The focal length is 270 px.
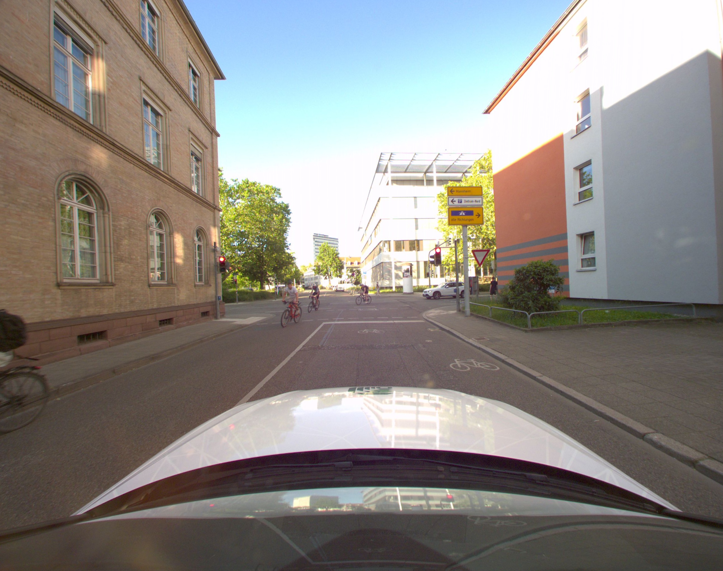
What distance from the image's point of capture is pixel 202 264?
1366 centimetres

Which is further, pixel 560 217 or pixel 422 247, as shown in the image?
pixel 422 247

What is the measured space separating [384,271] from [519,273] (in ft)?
126

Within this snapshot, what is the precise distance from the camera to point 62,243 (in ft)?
21.3

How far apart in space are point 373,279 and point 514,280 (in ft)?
174

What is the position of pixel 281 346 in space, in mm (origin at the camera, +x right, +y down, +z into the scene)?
(-2272, 1645, 7247)

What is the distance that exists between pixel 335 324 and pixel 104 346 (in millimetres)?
6846

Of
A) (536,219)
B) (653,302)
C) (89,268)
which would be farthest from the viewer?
(536,219)

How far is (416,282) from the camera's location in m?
47.6

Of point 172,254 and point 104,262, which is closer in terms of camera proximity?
point 104,262

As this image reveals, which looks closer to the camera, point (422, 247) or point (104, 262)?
point (104, 262)

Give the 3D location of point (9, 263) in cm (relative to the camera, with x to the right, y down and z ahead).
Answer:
(-715, -40, 541)

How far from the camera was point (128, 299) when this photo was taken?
847 cm

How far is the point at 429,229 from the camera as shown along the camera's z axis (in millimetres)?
47854

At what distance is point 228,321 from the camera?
529 inches

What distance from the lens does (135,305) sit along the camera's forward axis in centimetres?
875

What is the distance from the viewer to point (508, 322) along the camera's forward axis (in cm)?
869

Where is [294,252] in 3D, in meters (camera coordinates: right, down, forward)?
(-17.21, -7.53, 64.86)

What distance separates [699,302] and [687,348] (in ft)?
14.5

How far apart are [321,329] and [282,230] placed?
27.2 meters

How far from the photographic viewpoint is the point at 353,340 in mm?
7655

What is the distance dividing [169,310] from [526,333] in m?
12.3

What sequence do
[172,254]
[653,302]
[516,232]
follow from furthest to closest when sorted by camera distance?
[516,232], [172,254], [653,302]
